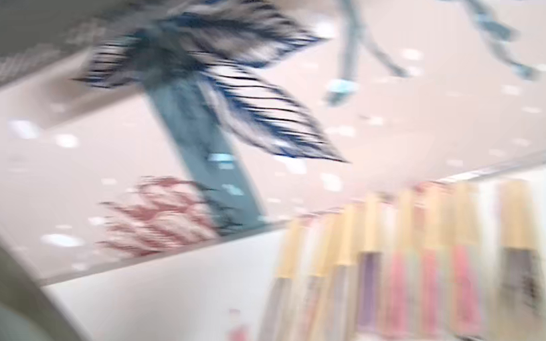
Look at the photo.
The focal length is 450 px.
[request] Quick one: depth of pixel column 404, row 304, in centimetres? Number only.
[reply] 45.9
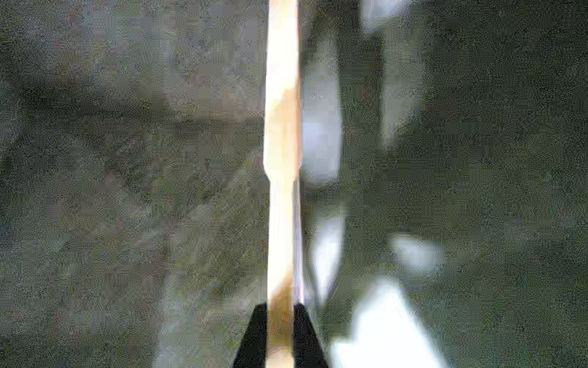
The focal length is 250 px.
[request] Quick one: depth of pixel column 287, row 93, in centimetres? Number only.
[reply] 8.8
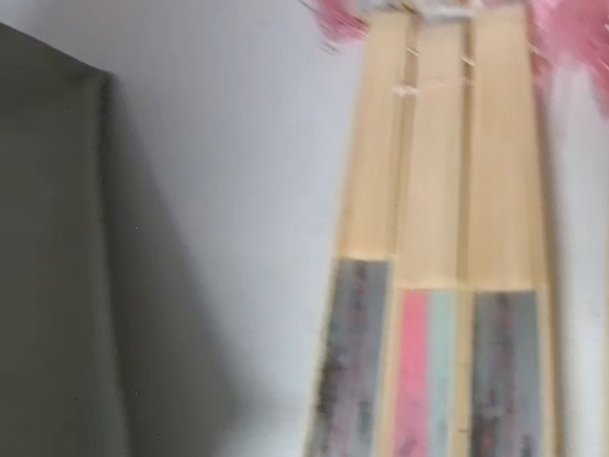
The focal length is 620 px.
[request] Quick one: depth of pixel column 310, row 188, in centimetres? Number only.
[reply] 29.8
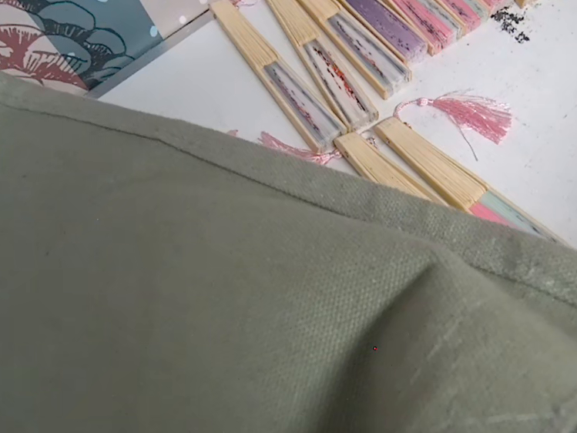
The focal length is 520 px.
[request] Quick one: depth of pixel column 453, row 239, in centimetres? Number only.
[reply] 11.8
